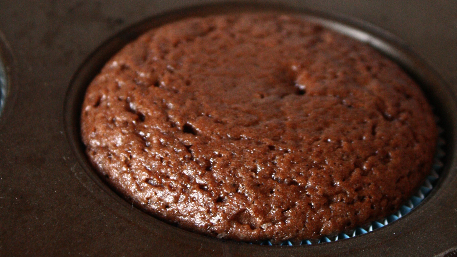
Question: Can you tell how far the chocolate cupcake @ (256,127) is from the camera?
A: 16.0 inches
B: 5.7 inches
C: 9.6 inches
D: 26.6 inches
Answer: C

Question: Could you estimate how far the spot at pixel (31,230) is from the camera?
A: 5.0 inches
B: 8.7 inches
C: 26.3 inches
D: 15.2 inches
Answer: B

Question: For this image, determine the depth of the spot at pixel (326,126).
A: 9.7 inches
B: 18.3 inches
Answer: A

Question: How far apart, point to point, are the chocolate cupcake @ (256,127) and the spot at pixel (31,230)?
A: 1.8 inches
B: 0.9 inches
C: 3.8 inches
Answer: A

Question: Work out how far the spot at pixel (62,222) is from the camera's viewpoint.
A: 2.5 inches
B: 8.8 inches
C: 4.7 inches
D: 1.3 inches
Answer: B

